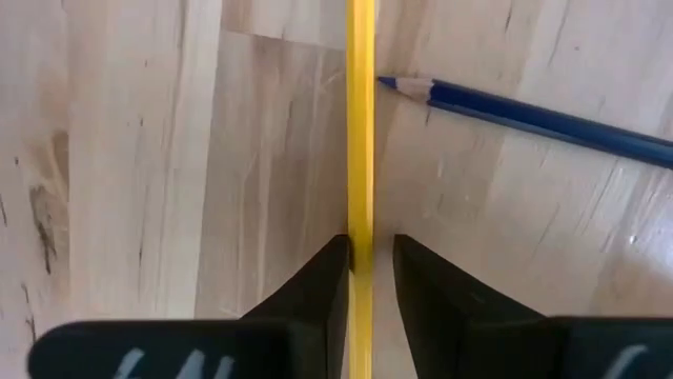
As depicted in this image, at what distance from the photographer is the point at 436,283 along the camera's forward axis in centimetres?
7.1

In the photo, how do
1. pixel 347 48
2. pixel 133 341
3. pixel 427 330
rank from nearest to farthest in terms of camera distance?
pixel 133 341 < pixel 427 330 < pixel 347 48

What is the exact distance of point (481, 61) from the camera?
0.327 feet

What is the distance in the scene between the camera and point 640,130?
10.3 centimetres

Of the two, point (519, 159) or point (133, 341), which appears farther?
point (519, 159)

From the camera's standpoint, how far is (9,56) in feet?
0.331

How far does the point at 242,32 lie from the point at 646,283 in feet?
0.502

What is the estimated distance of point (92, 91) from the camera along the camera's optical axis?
103 millimetres

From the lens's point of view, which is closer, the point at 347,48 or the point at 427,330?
the point at 427,330

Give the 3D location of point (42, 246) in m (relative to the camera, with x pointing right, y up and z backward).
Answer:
(-0.101, -0.019, -0.113)

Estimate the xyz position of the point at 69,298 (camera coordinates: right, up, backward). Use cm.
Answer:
(-9.5, -3.8, -11.7)

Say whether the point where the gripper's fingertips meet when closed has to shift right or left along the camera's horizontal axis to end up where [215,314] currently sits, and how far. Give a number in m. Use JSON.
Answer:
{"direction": "left", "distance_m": 0.055}

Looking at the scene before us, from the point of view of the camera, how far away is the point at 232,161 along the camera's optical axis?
0.107 meters

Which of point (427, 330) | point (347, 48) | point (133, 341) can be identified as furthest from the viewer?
point (347, 48)

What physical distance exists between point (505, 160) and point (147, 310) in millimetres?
130

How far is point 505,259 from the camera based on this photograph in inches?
4.41

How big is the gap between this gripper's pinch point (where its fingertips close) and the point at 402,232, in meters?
0.010

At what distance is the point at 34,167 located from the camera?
0.353 ft

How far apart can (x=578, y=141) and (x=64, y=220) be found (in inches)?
6.52

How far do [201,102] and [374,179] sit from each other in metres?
0.058

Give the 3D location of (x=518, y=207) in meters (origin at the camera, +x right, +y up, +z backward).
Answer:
(0.056, -0.006, -0.108)

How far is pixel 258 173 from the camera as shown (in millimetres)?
107

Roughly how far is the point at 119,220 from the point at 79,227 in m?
0.014

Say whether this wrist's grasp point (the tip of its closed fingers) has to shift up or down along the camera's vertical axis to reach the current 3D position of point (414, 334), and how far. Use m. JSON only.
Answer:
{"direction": "down", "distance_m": 0.017}

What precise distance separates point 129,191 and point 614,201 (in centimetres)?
15.5

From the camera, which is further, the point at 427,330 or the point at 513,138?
the point at 513,138

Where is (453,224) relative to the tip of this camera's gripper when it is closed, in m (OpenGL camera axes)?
(0.025, 0.007, -0.001)
